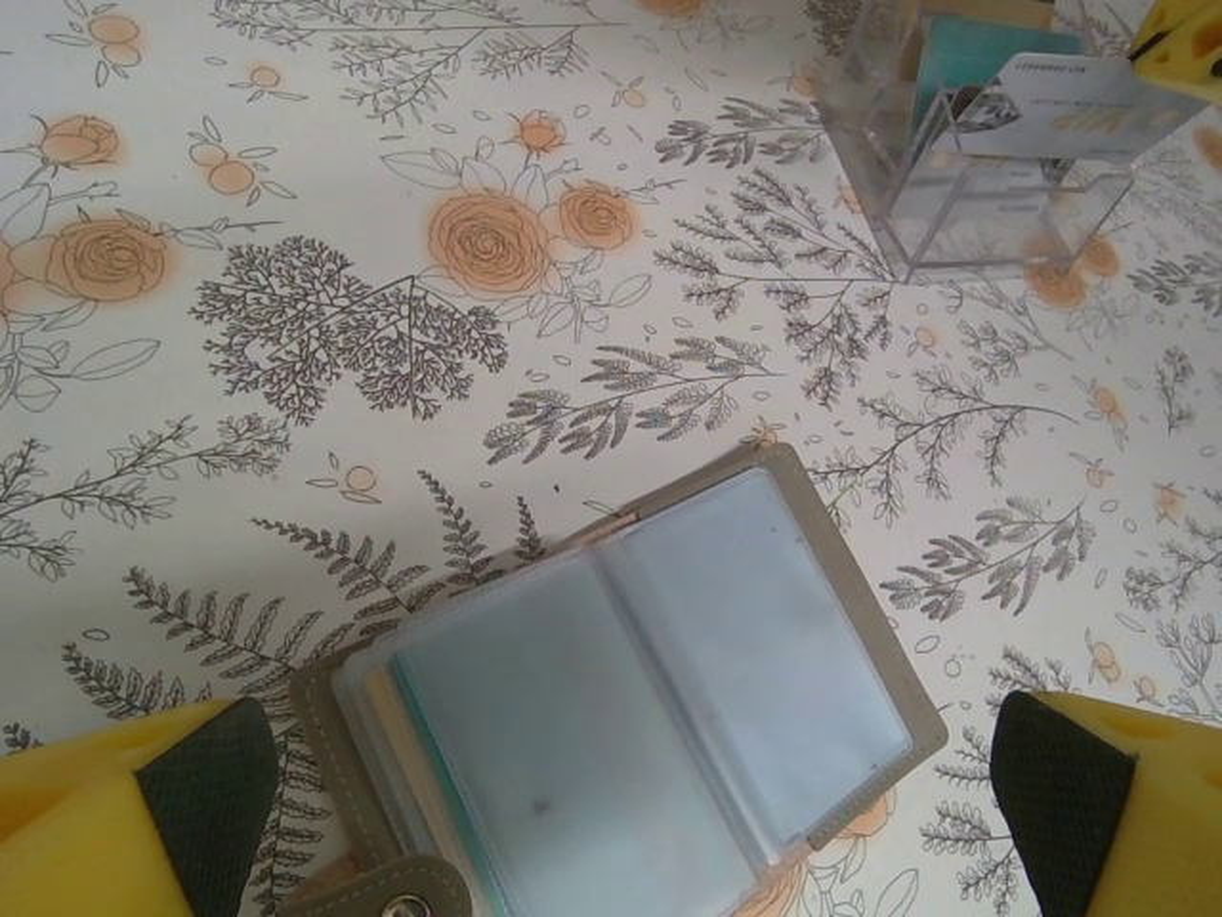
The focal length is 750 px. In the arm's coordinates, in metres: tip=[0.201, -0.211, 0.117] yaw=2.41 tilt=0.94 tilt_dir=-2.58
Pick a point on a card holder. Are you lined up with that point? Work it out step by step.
Card holder: pixel (655, 612)
Spot straight below the gripper: (492, 768)
Gap right in the image ≈ 0.041 m
Gap up in the image ≈ 0.040 m
Image right, in the arm's axes = (cos(yaw), sin(yaw)) = (cos(2.41), sin(2.41)) = (-0.744, 0.668)
Image up, in the arm's axes = (-sin(yaw), cos(yaw)) = (-0.668, -0.744)
Move = gap right × image right + gap up × image up = 0.041 × (-0.744, 0.668) + 0.040 × (-0.668, -0.744) = (-0.057, -0.002) m
New position = tip + move = (0.201, -0.211) + (-0.057, -0.002) = (0.144, -0.213) m
Length of the move = √((-0.057)² + (-0.002)²) = 0.057 m
Lined up (within 0.02 m)? 0.057 ≥ 0.02, so no
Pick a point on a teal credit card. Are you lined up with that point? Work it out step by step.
Teal credit card: pixel (965, 48)
Spot straight below the gripper: (492, 768)
Gap right in the image ≈ 0.157 m
Gap up in the image ≈ 0.254 m
Image right, in the arm's axes = (cos(yaw), sin(yaw)) = (cos(2.41), sin(2.41)) = (-0.744, 0.668)
Image up, in the arm's axes = (-sin(yaw), cos(yaw)) = (-0.668, -0.744)
Move = gap right × image right + gap up × image up = 0.157 × (-0.744, 0.668) + 0.254 × (-0.668, -0.744) = (-0.286, -0.084) m
New position = tip + move = (0.201, -0.211) + (-0.286, -0.084) = (-0.085, -0.295) m
Length of the move = √((-0.286)² + (-0.084)²) = 0.298 m
Lined up (within 0.02 m)? 0.298 ≥ 0.02, so no
